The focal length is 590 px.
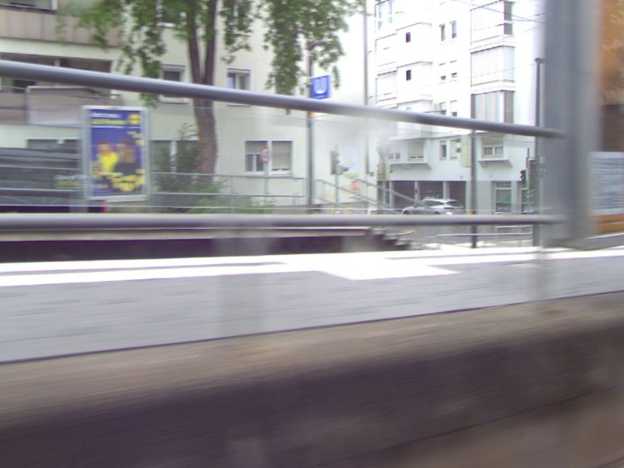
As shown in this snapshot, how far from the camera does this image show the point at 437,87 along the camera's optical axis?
144 ft

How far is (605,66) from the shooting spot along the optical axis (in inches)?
132

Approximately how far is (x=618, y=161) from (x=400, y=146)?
44.0m

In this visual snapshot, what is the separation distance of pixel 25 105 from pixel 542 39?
19184 millimetres

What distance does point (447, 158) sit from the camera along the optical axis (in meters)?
43.6

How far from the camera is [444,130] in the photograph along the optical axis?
1710 inches

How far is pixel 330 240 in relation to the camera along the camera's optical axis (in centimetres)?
1372

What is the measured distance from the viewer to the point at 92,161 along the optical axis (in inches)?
452

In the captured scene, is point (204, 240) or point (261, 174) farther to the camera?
point (261, 174)

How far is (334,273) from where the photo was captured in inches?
149

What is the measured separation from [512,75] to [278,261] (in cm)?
3824

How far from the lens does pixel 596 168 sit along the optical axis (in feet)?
11.1

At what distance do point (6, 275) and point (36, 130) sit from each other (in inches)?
715

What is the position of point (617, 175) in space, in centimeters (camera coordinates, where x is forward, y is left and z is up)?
(348, -167, 32)

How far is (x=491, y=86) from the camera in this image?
38614mm

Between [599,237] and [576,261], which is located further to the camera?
[576,261]

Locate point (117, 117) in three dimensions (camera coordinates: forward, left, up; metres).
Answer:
(11.71, 4.06, 2.32)

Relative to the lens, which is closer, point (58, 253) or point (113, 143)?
point (58, 253)

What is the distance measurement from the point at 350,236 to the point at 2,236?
7.83 metres

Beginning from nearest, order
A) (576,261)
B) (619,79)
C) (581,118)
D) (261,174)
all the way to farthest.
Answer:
(581,118)
(619,79)
(576,261)
(261,174)

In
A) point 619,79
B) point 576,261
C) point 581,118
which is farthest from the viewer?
point 576,261

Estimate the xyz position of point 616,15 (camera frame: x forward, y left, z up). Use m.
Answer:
(3.42, -1.67, 1.17)

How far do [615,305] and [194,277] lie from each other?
2.27m
